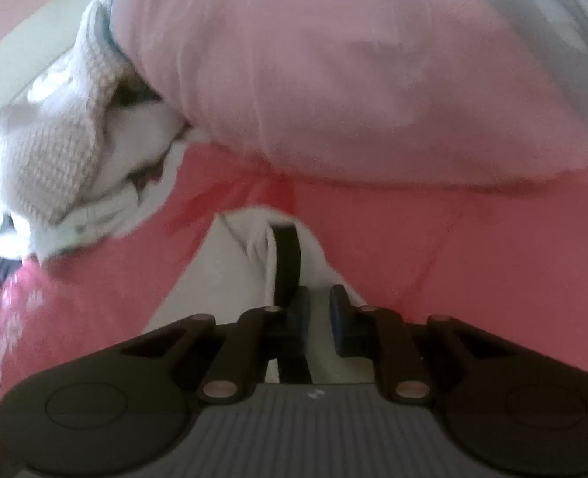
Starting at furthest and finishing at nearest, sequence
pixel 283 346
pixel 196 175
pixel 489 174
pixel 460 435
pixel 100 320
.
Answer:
1. pixel 196 175
2. pixel 100 320
3. pixel 489 174
4. pixel 283 346
5. pixel 460 435

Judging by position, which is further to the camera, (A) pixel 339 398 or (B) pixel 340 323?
(B) pixel 340 323

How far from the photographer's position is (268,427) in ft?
0.157

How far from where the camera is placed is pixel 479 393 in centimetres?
5.2

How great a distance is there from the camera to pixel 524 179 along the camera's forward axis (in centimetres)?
11.1

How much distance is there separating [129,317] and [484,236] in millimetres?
199

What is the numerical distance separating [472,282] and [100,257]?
10.38 inches

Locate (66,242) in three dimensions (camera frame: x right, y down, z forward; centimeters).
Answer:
(-23.1, 0.7, 27.4)

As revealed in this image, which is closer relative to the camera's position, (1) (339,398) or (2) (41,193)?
(1) (339,398)

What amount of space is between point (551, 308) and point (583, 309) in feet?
0.046

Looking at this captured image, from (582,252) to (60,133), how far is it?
41.6 cm

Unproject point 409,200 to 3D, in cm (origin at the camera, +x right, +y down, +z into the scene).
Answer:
(5.6, -1.9, 15.1)

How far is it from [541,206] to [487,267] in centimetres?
3.9

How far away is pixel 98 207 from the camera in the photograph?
289 millimetres

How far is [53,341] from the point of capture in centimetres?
19.5

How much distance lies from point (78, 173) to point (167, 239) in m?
0.176

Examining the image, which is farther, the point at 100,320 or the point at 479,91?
the point at 100,320

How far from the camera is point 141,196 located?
0.271 m

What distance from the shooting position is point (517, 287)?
0.338 ft

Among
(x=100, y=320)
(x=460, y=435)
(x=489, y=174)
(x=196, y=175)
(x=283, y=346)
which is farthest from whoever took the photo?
(x=196, y=175)

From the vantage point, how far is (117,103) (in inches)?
12.28

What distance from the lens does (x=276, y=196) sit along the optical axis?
197 mm

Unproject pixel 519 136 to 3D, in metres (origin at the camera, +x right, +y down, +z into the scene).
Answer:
(0.084, -0.038, 0.097)
